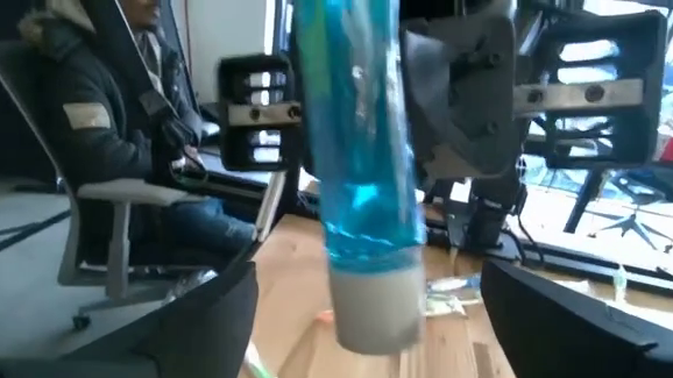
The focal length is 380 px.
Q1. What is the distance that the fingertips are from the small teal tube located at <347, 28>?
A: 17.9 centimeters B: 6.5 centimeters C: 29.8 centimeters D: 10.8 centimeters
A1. B

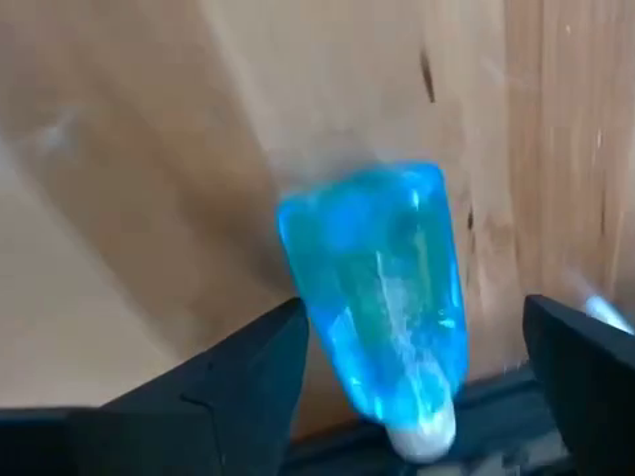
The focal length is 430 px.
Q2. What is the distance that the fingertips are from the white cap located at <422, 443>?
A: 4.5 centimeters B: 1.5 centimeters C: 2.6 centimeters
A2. A

